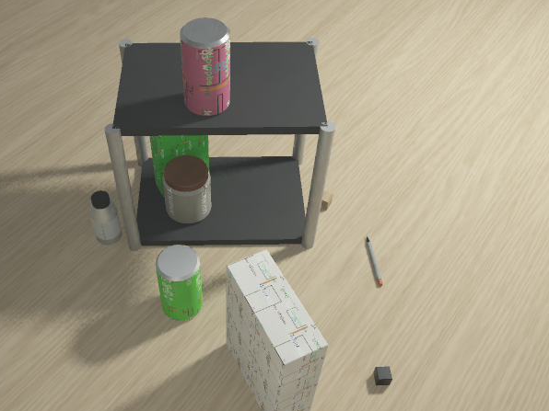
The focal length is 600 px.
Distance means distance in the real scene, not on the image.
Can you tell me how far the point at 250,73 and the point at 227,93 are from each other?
0.095m

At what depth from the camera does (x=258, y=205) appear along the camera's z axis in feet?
3.598

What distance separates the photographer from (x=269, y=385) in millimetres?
775

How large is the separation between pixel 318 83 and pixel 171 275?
1.185ft

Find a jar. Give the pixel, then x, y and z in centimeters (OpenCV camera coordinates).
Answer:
[187,188], at (-14.4, -2.8, 98.8)

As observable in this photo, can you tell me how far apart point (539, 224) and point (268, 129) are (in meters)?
0.575

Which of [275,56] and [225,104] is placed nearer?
[225,104]

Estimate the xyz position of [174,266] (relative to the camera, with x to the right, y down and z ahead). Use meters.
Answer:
(-0.146, 0.089, 0.870)

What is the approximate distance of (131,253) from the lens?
102.7 cm

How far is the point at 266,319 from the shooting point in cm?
72.1

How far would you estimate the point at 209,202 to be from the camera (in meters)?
1.054

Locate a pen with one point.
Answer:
[374,262]

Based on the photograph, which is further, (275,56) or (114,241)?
(114,241)

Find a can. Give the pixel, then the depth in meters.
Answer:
(205, 65), 0.785 meters

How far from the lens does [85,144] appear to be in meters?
1.193

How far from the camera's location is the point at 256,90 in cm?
90.0

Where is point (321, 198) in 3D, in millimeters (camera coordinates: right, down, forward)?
(73, -12, 960)

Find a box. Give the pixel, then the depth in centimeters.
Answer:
(272, 339), 70.4 centimeters

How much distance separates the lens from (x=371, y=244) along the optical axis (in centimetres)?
107.4

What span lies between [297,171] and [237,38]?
0.472 metres
